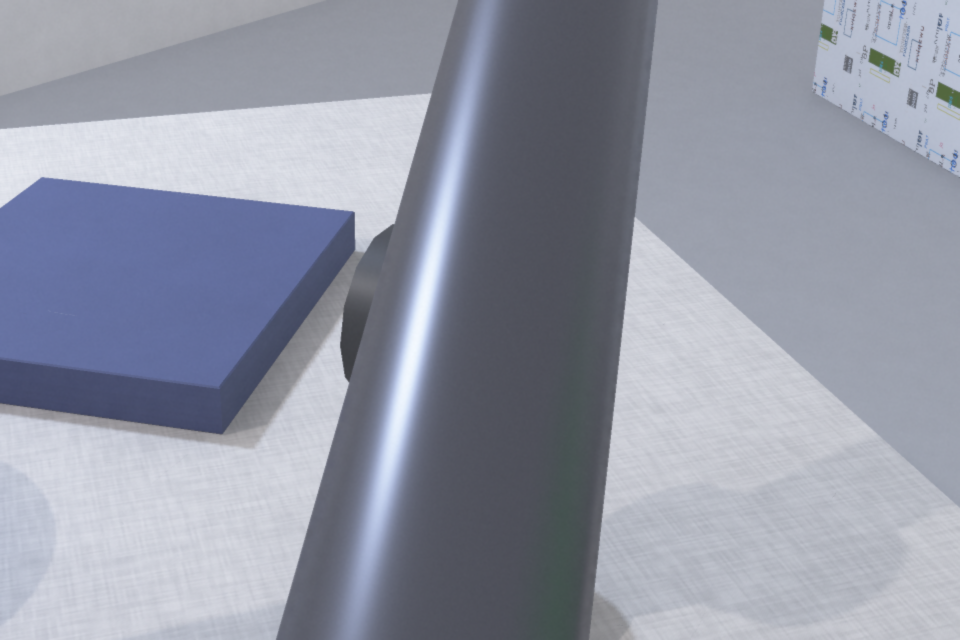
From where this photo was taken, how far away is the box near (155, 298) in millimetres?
752

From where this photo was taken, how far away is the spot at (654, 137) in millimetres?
3228

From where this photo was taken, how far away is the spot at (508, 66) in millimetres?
302

